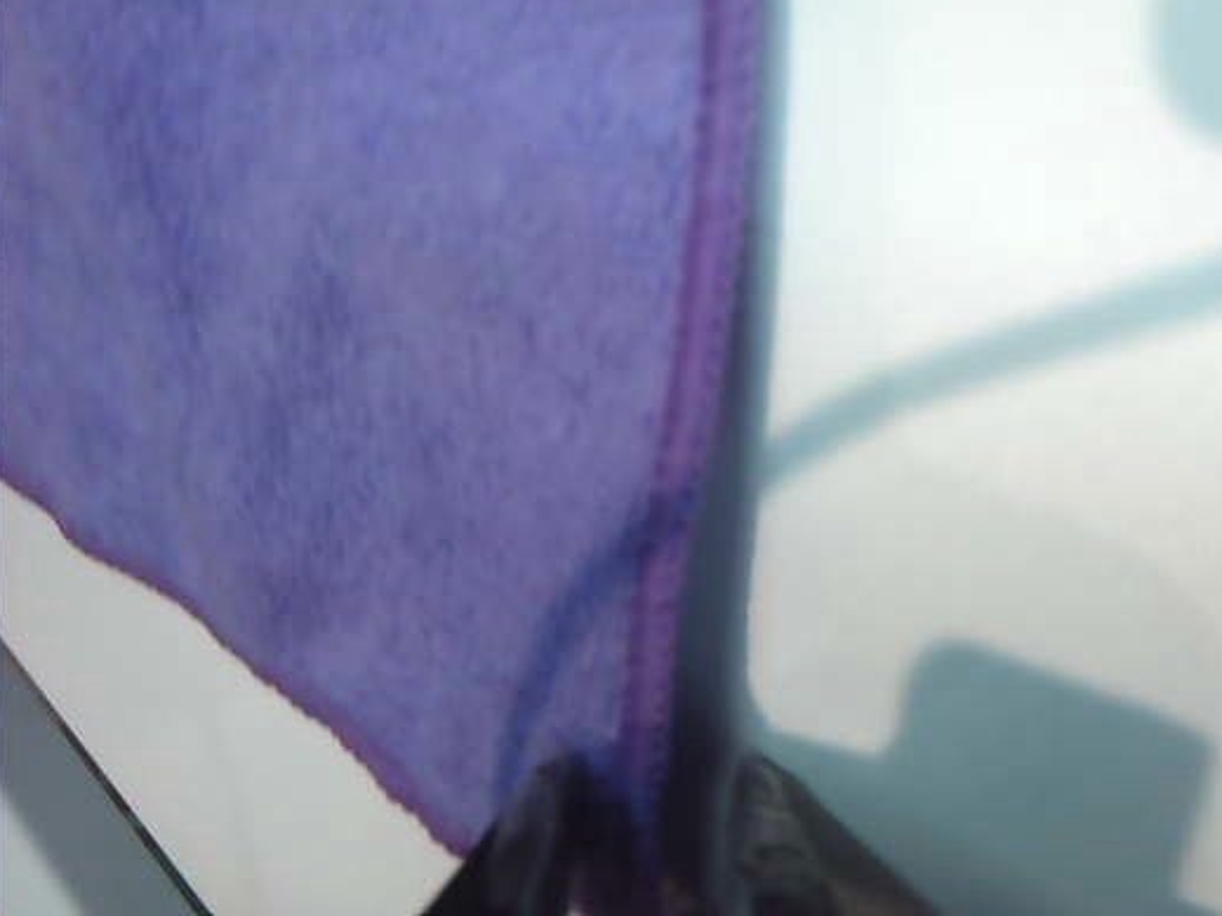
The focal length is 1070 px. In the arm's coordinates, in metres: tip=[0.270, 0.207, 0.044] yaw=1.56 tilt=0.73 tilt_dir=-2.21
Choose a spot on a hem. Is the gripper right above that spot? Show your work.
Hem: pixel (700, 257)
Where the gripper would land: (748, 708)
Offset right in the image ≈ -0.001 m
Offset up in the image ≈ 0.044 m
Image right, in the arm's axes = (cos(yaw), sin(yaw)) = (cos(1.56), sin(1.56)) = (0.011, 1.000)
Image up, in the arm's axes = (-sin(yaw), cos(yaw)) = (-1.000, 0.011)
Move = offset right × image right + offset up × image up = -0.001 × (0.011, 1.000) + 0.044 × (-1.000, 0.011) = (-0.044, -0.001) m
Target = tip + move = (0.270, 0.207) + (-0.044, -0.001) = (0.226, 0.206) m
Distance to move = √((-0.044)² + (-0.001)²) = 0.044 m
Lined up (within 0.02 m)? 0.044 ≥ 0.02, so no
